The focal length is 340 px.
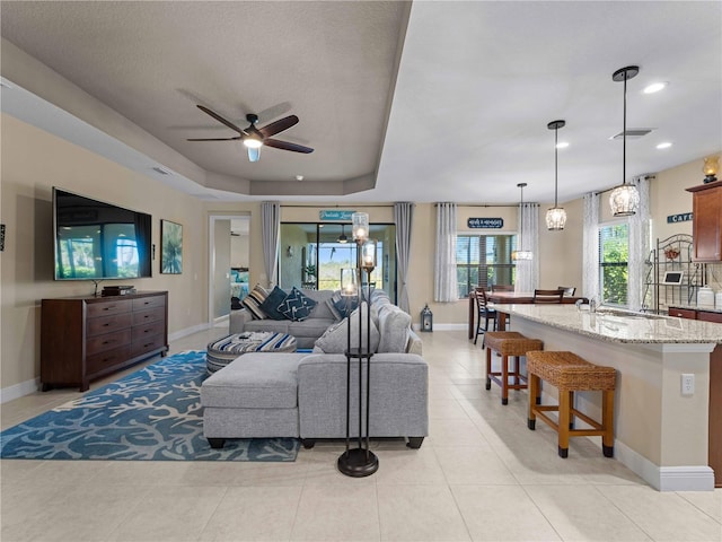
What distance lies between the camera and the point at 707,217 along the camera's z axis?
393 centimetres

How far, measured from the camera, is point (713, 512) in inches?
69.8

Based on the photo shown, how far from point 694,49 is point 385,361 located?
293cm

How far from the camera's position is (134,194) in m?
5.00

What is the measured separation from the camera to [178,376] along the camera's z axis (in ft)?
12.8

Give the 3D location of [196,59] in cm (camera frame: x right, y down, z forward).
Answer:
(-136, -175, 281)

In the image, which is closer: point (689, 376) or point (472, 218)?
point (689, 376)

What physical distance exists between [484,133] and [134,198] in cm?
487

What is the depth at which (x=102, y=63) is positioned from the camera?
9.53 ft

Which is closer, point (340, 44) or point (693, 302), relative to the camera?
point (340, 44)

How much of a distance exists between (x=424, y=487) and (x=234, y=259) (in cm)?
1031

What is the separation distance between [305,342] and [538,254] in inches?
216

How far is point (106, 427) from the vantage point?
8.75 ft

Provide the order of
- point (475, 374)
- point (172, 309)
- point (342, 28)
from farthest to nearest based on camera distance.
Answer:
1. point (172, 309)
2. point (475, 374)
3. point (342, 28)

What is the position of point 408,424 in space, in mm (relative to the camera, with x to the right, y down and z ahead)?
(330, 1052, 2336)

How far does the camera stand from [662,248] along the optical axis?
4.86m

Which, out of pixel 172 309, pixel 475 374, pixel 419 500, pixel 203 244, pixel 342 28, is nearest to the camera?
pixel 419 500

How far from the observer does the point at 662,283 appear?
15.3 feet

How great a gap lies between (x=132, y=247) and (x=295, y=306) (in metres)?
2.35

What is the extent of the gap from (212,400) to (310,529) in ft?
3.51

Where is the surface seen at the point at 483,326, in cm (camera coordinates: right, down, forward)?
(257, 117, 712)

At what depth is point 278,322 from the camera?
16.6 ft

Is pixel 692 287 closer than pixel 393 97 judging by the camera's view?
No
